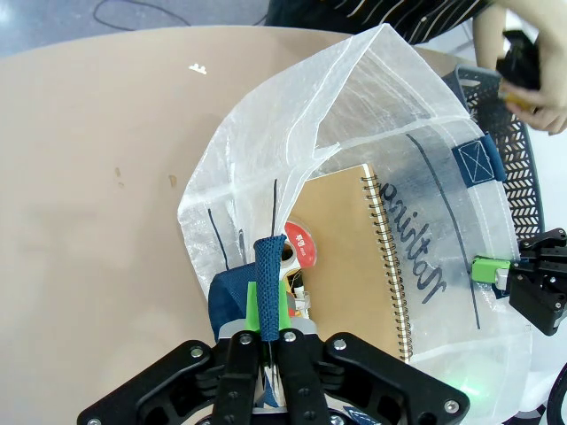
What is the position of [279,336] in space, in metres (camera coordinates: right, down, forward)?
(0.001, 0.043, 0.113)

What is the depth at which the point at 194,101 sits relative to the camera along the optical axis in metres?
0.345

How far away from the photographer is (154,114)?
0.325 meters

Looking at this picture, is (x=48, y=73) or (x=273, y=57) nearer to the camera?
(x=48, y=73)

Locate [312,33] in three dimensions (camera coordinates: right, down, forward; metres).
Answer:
(0.053, -0.276, 0.419)

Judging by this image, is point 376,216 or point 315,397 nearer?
point 315,397

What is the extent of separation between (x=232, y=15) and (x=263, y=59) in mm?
1253

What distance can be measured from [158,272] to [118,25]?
4.391ft

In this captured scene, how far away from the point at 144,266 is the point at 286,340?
24.7 cm

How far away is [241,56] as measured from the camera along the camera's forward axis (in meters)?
0.372

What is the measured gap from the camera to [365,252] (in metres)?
0.294

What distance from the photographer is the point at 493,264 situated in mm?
243

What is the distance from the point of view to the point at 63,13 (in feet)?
3.301

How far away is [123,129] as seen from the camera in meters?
0.310

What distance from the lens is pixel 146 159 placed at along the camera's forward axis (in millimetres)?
320

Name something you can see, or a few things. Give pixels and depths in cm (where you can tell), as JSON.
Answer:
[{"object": "tape roll", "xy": [299, 251]}, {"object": "notebook", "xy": [354, 256], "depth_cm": 30.2}]

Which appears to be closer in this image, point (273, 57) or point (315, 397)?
point (315, 397)
